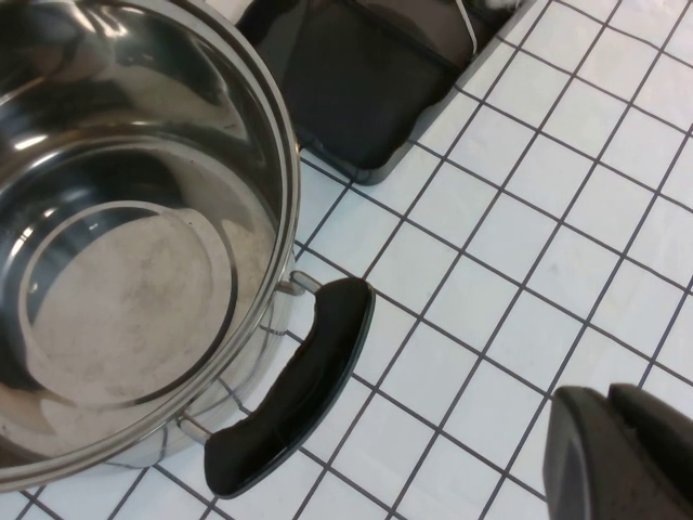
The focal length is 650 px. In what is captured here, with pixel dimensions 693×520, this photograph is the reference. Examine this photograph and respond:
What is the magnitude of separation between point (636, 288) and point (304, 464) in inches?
8.64

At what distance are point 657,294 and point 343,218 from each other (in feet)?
0.635

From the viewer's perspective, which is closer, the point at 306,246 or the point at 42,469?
the point at 42,469

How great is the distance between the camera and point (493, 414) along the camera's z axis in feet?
1.217

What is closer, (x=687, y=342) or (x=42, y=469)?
(x=42, y=469)

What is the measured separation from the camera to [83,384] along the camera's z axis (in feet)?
1.256

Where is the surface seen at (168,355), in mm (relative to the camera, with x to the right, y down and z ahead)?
(-104, 52, 389)

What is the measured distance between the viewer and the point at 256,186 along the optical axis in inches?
15.61

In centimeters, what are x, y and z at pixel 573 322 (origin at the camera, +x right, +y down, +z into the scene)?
(13.5, 3.2, 38.6)

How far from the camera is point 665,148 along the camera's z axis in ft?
1.374

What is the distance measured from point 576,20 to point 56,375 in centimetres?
41.1

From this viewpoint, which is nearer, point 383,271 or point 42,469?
point 42,469

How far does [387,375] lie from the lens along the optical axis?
38.3 centimetres

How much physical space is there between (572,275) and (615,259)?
28mm

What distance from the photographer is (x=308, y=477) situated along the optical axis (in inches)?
14.39

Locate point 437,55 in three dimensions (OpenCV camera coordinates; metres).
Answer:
(0.067, -0.150, 0.462)

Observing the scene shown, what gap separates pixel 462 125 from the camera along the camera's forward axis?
43.7 cm

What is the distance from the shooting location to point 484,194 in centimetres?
41.8

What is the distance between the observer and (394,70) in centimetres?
46.0

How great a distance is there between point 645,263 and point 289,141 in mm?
235

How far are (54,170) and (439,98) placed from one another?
10.08 inches
